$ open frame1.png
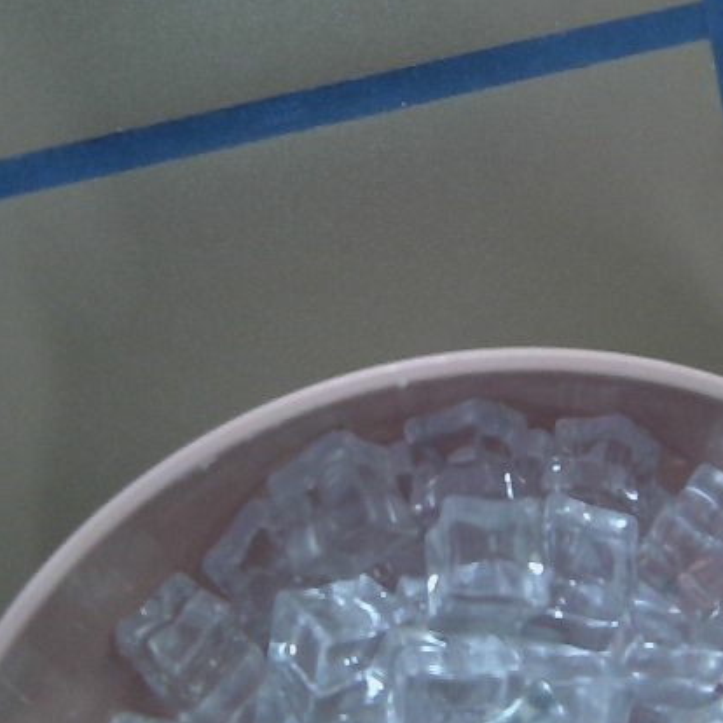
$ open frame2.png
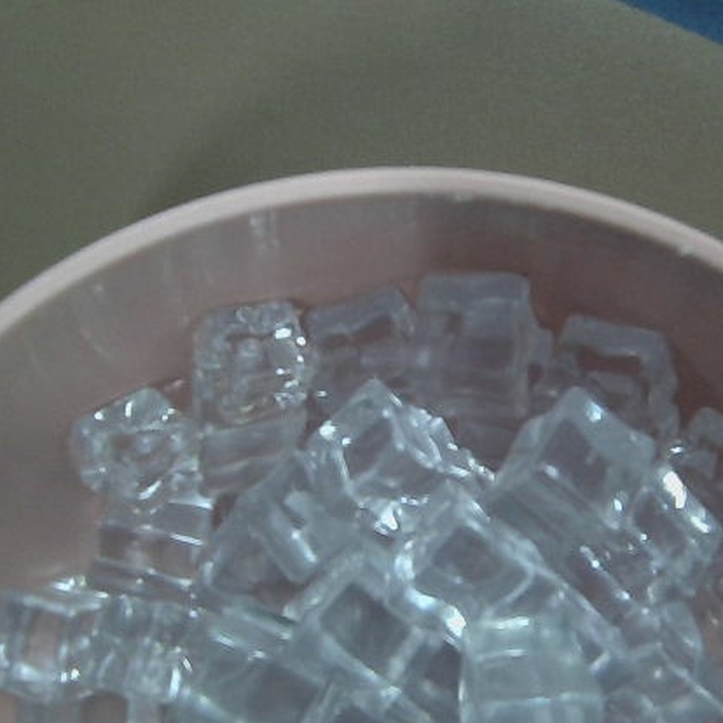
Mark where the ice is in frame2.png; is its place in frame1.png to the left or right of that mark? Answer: right
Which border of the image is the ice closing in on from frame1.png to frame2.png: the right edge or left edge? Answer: left edge
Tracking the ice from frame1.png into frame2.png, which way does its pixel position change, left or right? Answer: left
